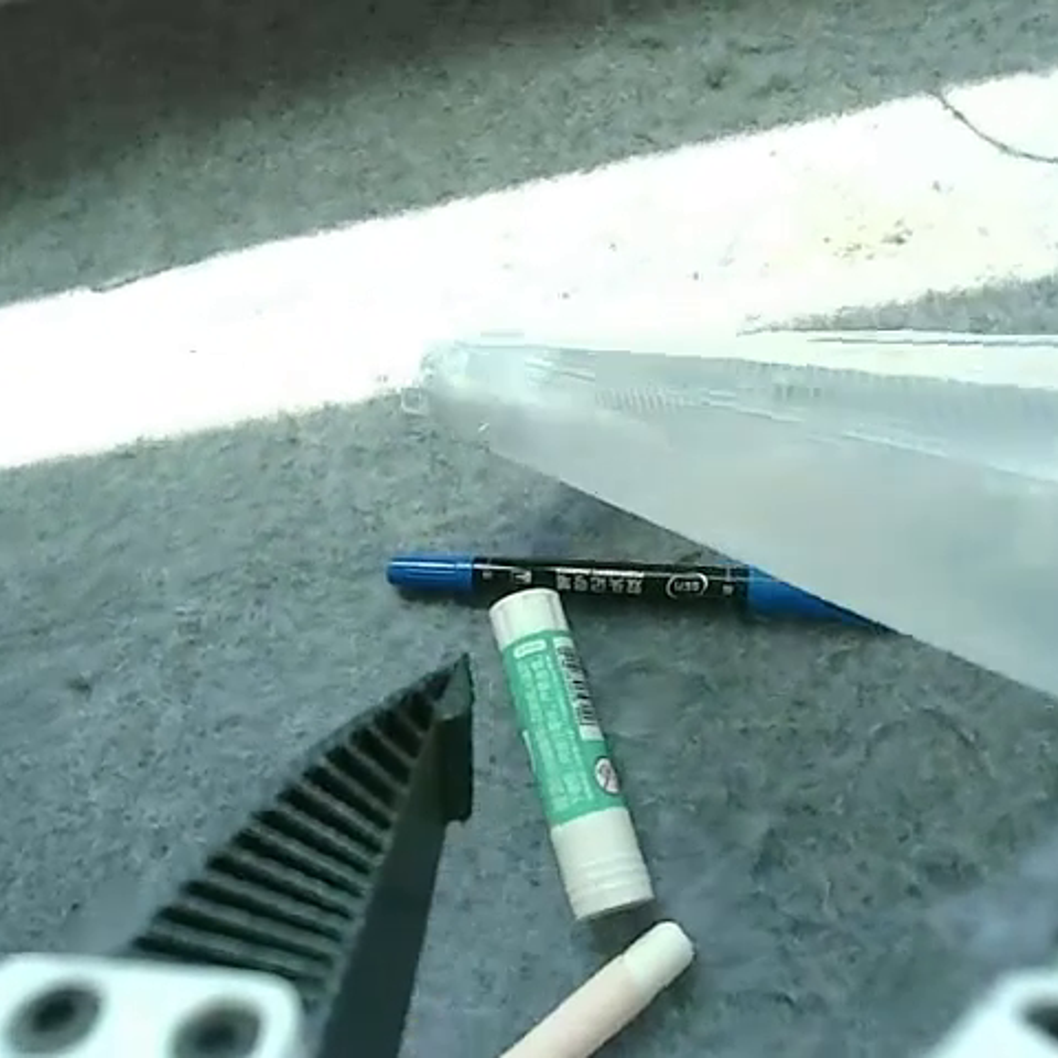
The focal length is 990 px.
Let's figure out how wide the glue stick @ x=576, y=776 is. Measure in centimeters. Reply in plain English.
The glue stick @ x=576, y=776 is approximately 1.9 centimeters in width.
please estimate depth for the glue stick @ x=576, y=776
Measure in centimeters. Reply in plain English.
The glue stick @ x=576, y=776 appears at a camera distance of 25.1 centimeters.
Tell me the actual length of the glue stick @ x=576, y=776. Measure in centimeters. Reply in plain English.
A ruler laid along the glue stick @ x=576, y=776 would read about 8.5 centimeters.
